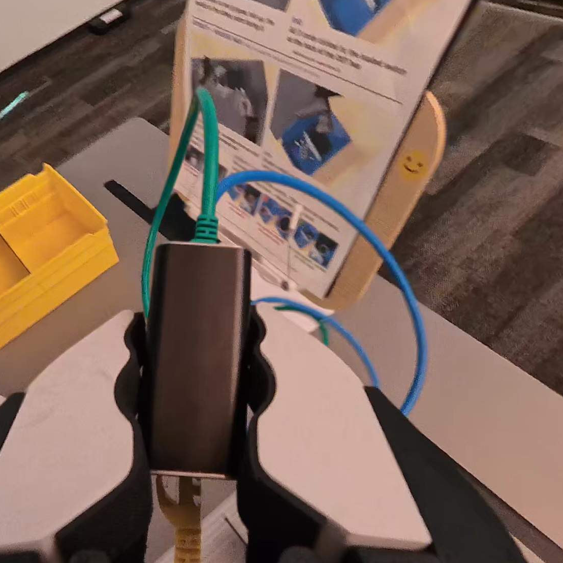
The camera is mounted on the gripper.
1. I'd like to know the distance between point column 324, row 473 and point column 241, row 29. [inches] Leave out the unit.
18.4
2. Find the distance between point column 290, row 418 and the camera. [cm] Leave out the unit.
8.4
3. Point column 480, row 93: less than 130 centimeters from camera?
no
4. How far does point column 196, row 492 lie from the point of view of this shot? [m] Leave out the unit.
0.112
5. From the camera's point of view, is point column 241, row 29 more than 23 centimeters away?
yes
